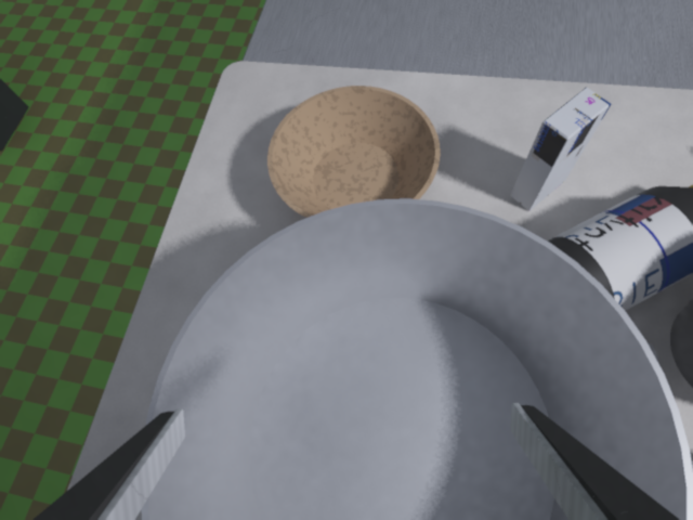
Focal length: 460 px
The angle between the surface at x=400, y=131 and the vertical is 38°.
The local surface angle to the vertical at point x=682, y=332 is 8°.
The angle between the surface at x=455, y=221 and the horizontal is 80°.
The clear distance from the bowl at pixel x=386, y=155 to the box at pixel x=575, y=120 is 2 inches.
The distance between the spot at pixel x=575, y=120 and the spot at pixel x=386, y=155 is 4 inches.
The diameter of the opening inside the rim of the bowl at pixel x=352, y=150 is 4 inches.
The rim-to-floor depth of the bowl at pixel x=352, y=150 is 1 inch.
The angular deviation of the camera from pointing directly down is 25°.
